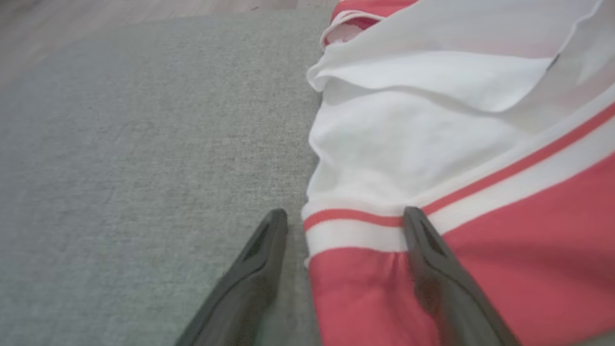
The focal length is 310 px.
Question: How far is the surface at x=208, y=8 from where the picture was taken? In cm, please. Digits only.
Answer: 116.7

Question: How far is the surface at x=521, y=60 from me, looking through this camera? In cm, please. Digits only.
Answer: 10.3

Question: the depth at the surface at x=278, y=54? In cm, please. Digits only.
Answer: 18.2

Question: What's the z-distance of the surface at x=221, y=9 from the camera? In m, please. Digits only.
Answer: 1.144

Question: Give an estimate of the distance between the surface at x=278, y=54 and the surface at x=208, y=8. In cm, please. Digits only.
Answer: 116.5

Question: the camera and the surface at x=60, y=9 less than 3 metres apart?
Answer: Yes.

